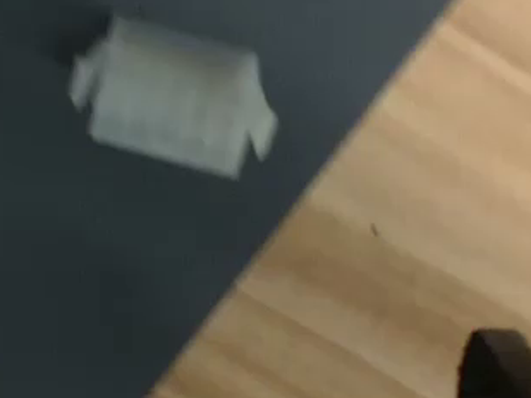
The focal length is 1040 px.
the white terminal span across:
3.4 centimetres.
